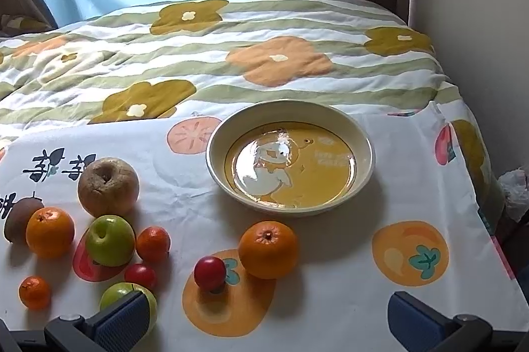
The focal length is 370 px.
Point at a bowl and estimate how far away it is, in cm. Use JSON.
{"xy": [284, 157], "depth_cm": 46.6}
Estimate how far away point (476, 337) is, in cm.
7.5
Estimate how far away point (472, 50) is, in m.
0.992
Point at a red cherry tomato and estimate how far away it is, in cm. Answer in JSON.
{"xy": [209, 270], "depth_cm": 34.8}
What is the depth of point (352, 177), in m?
0.433
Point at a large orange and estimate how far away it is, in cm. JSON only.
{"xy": [267, 245], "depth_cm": 34.2}
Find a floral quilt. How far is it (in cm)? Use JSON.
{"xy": [215, 58], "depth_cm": 99.2}
